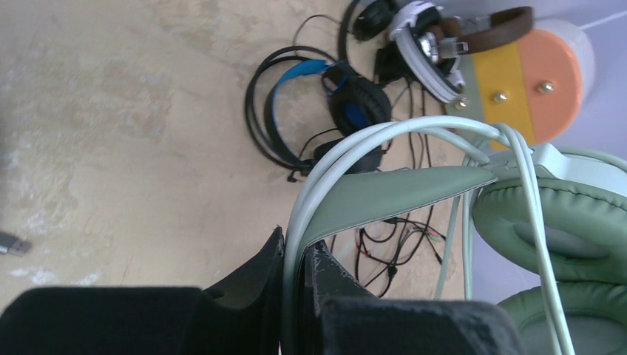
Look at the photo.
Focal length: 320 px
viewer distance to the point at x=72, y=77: 12.8 in
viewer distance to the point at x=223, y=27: 16.7 in
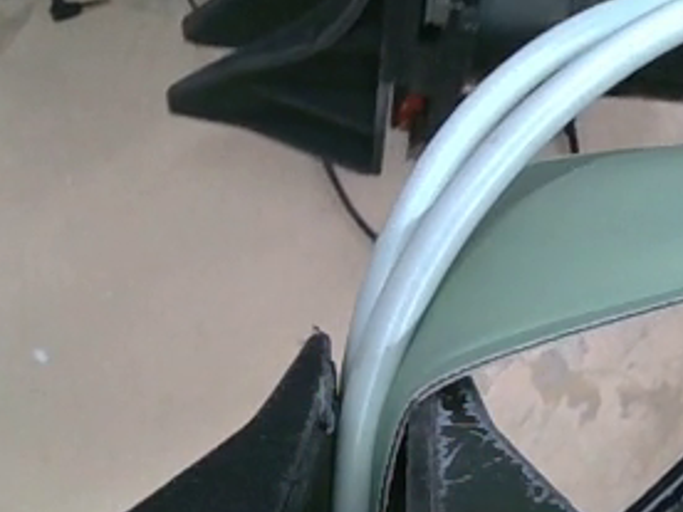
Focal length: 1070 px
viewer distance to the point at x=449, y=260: 4.9 in
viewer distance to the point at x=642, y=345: 23.8 in
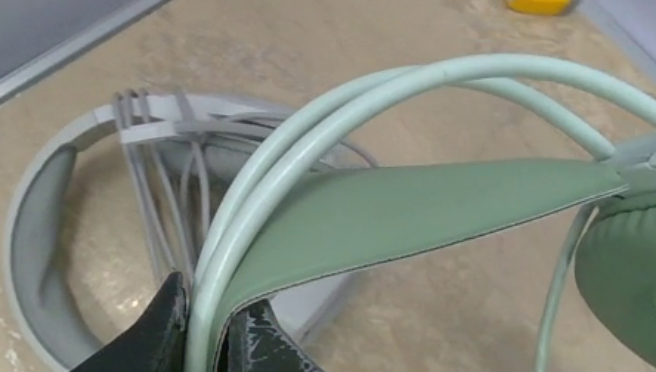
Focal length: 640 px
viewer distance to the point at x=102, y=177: 15.8 in
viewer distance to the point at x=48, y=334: 13.0 in
